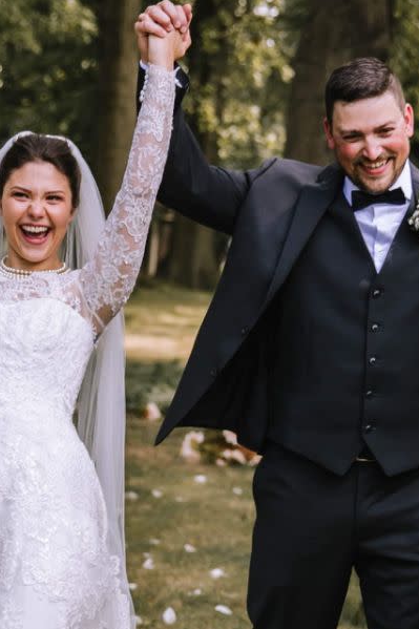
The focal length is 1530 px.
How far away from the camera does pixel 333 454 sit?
14.5 ft

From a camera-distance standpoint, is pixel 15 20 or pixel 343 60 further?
pixel 15 20

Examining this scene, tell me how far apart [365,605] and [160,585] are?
435 cm

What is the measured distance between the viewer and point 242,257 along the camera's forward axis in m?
4.49

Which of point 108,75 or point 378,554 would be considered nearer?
point 378,554

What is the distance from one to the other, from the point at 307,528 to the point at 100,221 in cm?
140

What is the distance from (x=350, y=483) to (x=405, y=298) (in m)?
0.56

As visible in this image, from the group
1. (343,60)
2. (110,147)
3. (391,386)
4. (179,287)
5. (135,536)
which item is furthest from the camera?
(179,287)

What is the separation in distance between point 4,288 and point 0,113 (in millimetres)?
24923

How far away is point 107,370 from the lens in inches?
208

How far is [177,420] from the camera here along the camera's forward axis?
14.6 feet

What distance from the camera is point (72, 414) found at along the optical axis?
5312 millimetres

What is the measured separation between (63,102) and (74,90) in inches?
26.4

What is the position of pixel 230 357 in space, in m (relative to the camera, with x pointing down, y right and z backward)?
(0.12, 0.06, -4.43)

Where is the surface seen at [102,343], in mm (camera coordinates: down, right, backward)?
(100, -365, -5223)

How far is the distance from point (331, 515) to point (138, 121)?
128cm

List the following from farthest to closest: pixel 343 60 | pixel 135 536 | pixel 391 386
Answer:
pixel 343 60 → pixel 135 536 → pixel 391 386

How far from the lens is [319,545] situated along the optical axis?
4.48 meters

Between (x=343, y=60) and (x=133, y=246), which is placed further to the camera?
(x=343, y=60)

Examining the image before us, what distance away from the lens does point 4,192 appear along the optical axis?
4975 millimetres

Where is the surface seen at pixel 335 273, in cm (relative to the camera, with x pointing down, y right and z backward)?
(-12, 36, -446)

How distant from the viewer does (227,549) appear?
9.88 metres

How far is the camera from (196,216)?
470 centimetres
